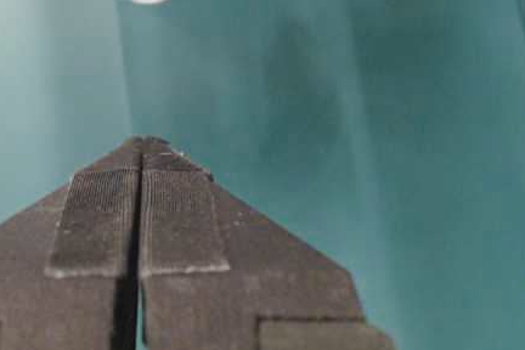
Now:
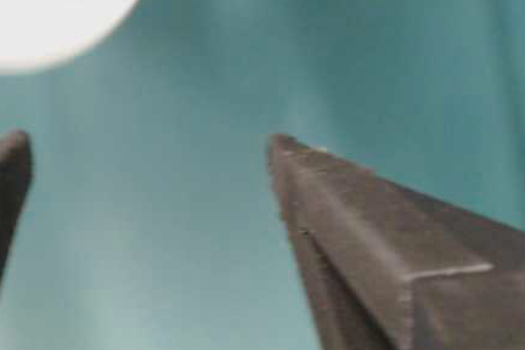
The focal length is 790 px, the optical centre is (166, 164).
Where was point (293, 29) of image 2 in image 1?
[366, 16]
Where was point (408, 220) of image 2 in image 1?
on the gripper
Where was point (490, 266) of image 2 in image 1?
on the gripper
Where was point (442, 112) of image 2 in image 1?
[502, 95]
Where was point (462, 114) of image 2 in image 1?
[520, 98]
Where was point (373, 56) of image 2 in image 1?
[438, 42]
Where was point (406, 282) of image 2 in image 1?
on the gripper
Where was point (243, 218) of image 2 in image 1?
[315, 178]
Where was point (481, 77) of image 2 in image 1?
out of view
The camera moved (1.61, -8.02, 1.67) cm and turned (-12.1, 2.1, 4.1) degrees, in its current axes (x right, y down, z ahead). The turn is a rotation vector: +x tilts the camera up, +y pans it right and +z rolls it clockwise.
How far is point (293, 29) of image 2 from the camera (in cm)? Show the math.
Same point in image 1: (366, 16)
Lens distortion: small
Without the rotation = (366, 16) rotated by (12.1, -2.1, -4.1) degrees = (330, -179)
Disparity in y = -179 - 29 = -208 px
Pixels from centre = -179 - 164 = -343 px
Depth = (focal length * move down - pixels from centre * move ahead) / disparity = (790 * (-8.02) - (-343) * 1.67) / (-208) = (-6335.8 - (-572.81)) / (-208) = -5762.99 / (-208) = 27.7 cm
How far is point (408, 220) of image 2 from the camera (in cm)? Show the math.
Same point in image 1: it moves with the camera, so can't triangulate
Depth by eye ≈ 10.0 cm
